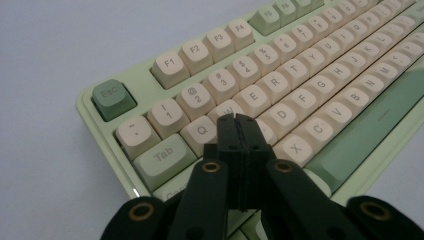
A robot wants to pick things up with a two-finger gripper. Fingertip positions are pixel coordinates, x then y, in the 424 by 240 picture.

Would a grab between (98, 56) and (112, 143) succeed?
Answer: No

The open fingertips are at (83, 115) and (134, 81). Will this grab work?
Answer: Yes

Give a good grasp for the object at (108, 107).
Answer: [[79, 121], [143, 83]]

